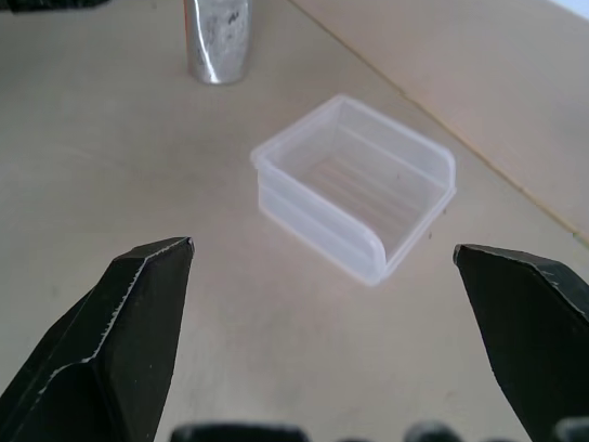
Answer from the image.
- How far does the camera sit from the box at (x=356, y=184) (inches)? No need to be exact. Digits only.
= 13
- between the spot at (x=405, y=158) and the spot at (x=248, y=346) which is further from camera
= spot at (x=405, y=158)
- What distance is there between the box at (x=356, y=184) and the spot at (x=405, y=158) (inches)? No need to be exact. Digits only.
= 2
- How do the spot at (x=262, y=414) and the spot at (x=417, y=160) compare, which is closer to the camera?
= spot at (x=262, y=414)
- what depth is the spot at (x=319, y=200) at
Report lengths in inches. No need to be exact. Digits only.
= 10
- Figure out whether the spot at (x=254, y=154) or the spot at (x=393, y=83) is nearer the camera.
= spot at (x=254, y=154)
